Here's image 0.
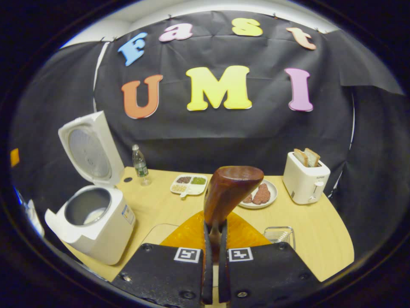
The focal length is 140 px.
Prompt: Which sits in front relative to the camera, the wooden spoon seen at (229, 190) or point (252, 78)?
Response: The wooden spoon seen at (229, 190)

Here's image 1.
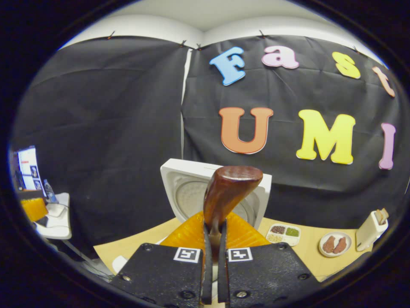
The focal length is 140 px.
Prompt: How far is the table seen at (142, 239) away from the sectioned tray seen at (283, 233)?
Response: 630 mm

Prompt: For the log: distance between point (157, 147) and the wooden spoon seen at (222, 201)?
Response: 913 mm

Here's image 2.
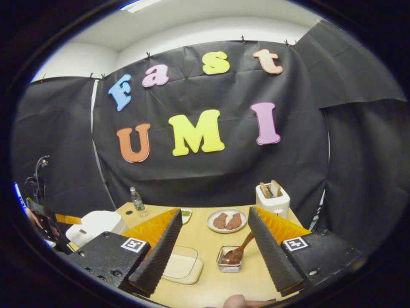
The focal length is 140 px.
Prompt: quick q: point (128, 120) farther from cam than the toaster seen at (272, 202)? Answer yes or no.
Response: Yes

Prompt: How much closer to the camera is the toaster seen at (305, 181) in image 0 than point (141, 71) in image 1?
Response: 483 mm

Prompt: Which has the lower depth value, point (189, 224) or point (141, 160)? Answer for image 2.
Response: Point (189, 224)

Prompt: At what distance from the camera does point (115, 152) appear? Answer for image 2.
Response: 922 mm

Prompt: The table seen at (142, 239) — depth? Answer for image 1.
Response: 434 mm

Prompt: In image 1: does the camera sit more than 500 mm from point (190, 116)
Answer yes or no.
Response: Yes

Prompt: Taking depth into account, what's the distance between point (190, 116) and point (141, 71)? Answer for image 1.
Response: 677 mm

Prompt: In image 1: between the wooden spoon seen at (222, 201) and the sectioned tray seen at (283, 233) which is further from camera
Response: The sectioned tray

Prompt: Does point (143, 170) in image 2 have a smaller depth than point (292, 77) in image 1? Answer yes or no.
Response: No

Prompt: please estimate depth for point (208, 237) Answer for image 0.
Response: 88 mm

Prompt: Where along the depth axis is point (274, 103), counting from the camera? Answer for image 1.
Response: 650 mm

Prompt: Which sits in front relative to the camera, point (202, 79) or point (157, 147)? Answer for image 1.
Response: Point (202, 79)

